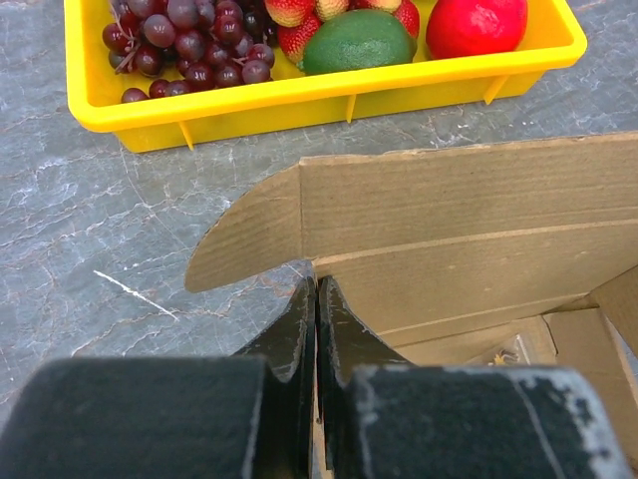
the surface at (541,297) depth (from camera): 216 millimetres
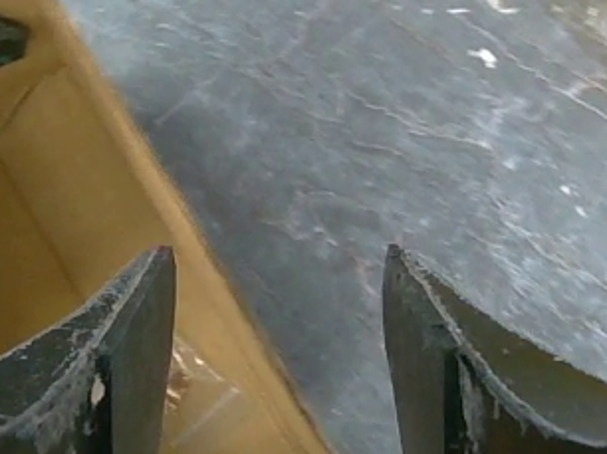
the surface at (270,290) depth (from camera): 315 millimetres
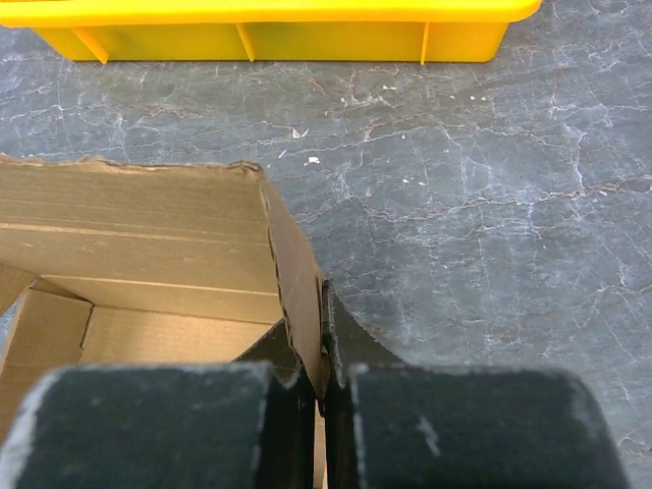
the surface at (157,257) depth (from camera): 154 millimetres
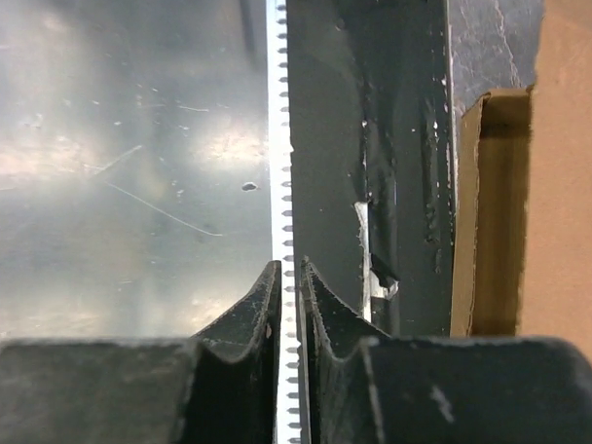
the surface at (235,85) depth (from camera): 283 millimetres
